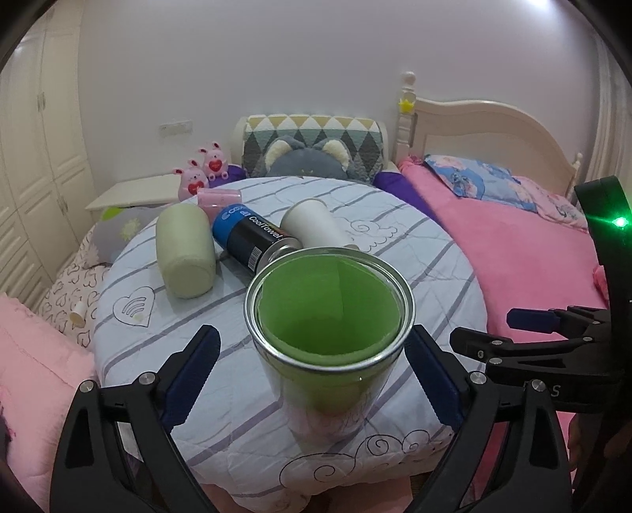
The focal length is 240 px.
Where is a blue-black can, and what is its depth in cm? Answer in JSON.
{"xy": [253, 241], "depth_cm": 25.1}
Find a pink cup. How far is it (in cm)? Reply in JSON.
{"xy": [211, 200], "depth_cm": 33.2}
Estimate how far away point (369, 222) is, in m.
0.391
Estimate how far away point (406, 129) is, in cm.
108.3
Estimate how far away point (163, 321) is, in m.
0.222
